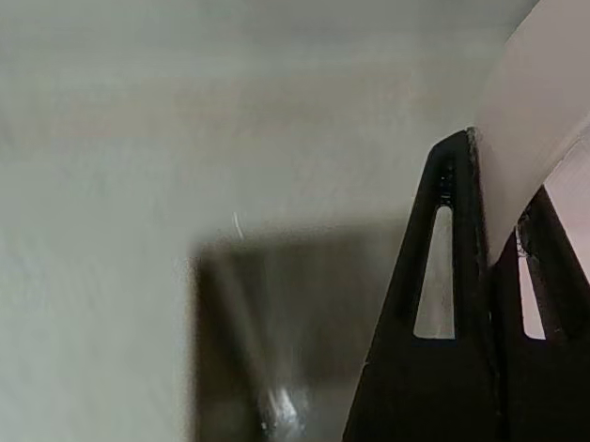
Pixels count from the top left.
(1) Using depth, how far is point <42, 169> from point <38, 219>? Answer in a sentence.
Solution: I'd say 4.6 cm.
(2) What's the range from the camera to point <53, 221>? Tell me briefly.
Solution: Around 41.2 cm.
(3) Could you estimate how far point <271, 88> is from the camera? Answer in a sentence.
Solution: I'd estimate 44.1 cm.
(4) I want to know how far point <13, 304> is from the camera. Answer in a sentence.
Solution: It's 37.3 cm away.
